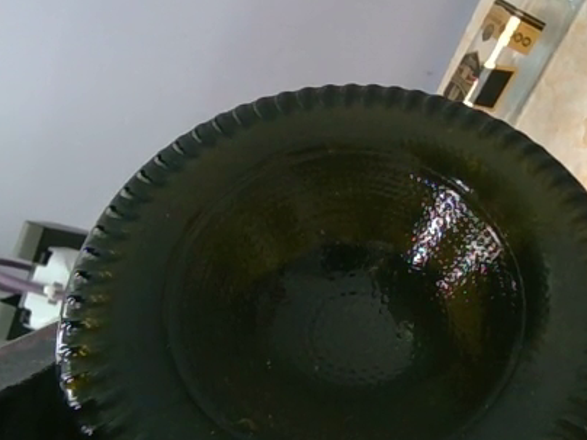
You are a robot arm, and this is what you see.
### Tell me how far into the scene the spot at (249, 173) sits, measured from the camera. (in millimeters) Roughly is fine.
About 87 mm

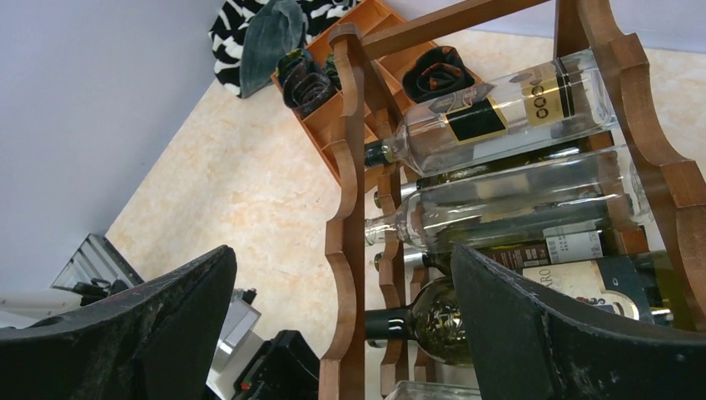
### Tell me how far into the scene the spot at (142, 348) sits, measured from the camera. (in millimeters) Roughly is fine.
About 82 mm

